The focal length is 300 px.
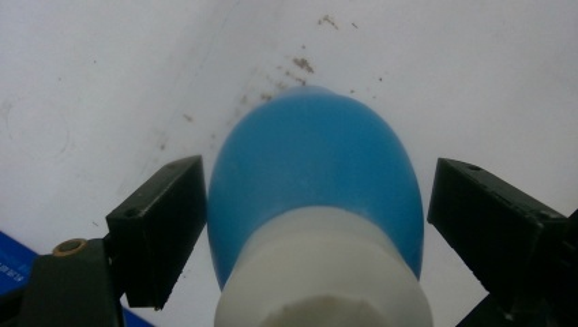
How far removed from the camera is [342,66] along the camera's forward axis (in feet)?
0.69

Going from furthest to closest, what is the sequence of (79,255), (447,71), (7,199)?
(7,199) → (447,71) → (79,255)

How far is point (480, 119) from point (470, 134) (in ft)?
0.04

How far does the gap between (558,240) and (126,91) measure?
0.25 m

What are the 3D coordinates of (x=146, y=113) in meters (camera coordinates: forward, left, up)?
(0.225, 0.109, 0.038)

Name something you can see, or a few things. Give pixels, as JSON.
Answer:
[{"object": "white cap", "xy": [325, 271]}]

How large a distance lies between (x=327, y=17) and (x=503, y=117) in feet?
0.48

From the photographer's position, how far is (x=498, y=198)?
7.4 cm

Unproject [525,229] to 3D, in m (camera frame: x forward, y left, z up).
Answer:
(0.066, -0.053, -0.015)

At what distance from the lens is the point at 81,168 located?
23.8 centimetres

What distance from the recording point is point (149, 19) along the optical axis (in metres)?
0.21

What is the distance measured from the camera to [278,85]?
216 millimetres

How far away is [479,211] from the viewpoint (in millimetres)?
81

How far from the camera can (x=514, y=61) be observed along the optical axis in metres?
0.20

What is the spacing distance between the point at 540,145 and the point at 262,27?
0.726ft

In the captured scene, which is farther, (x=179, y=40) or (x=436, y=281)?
(x=436, y=281)

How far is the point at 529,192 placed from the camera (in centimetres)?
22.7

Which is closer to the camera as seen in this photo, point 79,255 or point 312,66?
point 79,255
